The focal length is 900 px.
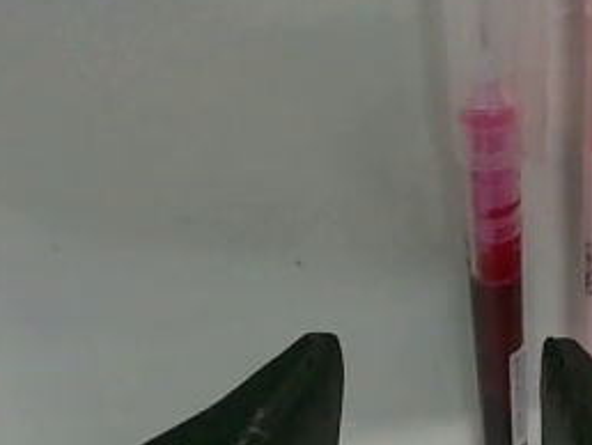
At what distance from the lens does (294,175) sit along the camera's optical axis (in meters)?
0.160

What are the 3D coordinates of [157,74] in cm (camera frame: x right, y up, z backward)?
(-2.2, 2.4, -15.4)

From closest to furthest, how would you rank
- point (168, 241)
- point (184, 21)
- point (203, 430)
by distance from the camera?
point (203, 430), point (184, 21), point (168, 241)

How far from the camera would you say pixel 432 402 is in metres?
0.190

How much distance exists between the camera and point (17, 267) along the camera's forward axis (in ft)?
0.638

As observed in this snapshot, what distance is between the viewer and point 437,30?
13.4cm

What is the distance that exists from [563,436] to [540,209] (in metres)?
0.054

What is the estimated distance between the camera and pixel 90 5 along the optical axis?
0.488ft

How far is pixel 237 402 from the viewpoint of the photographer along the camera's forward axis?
0.113m

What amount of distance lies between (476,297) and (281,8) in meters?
0.061

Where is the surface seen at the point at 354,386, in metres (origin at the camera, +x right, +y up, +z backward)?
(0.013, -0.035, -0.193)

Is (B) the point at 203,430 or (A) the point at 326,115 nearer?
(B) the point at 203,430

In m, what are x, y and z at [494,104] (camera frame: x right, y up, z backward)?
(0.031, 0.019, -0.139)

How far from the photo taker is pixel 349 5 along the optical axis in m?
0.136

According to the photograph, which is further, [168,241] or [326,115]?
[168,241]

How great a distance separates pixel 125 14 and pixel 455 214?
0.062 meters

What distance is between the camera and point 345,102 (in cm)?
14.7

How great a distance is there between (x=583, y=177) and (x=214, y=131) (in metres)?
0.063

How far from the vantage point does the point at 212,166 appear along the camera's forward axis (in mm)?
163

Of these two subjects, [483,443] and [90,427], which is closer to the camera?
[483,443]

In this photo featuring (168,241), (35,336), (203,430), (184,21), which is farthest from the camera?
(35,336)

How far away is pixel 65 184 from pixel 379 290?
61 mm
